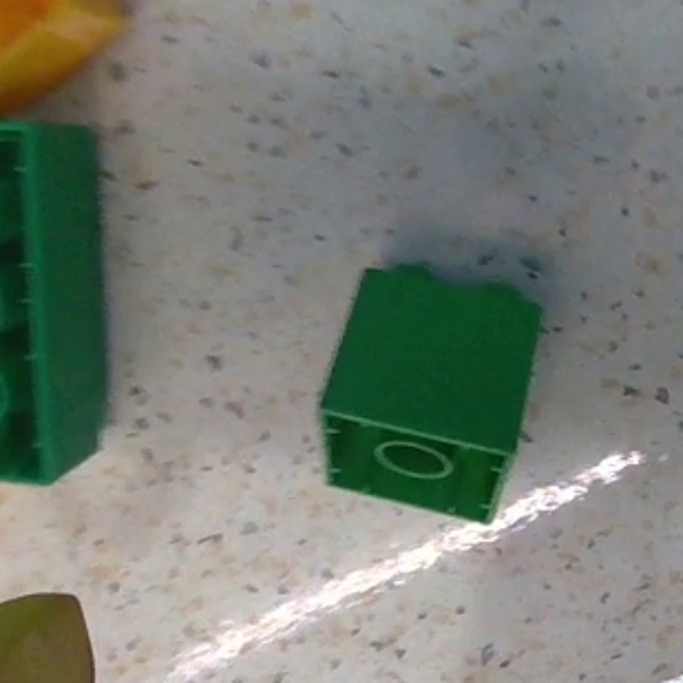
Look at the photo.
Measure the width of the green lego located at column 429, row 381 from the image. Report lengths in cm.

Just about 3.1 centimeters.

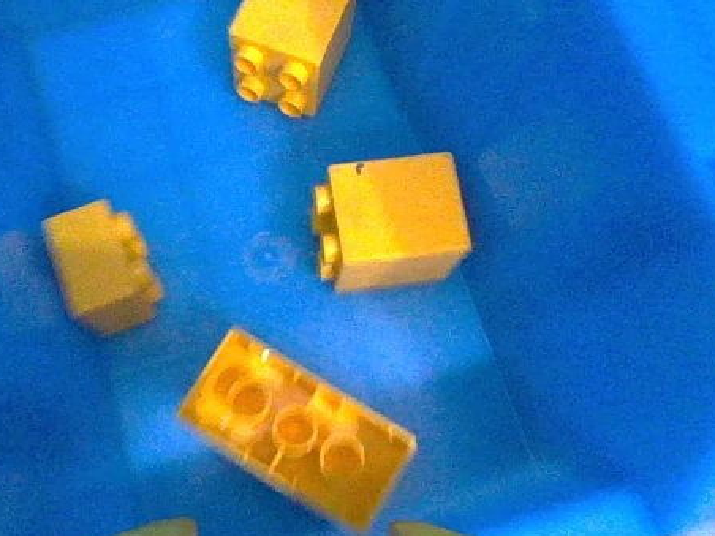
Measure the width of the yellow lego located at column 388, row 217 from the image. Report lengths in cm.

Just about 4.7 centimeters.

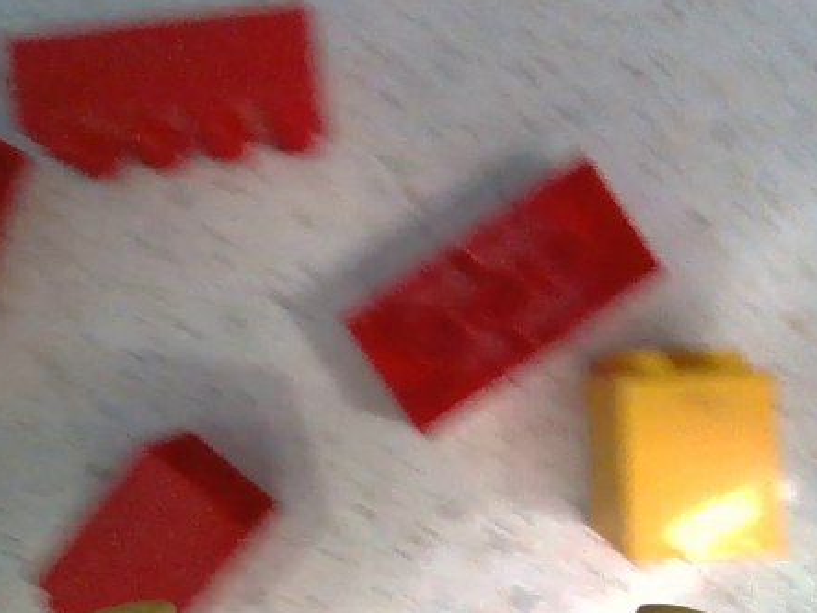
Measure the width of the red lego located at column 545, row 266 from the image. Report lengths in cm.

Just about 2.9 centimeters.

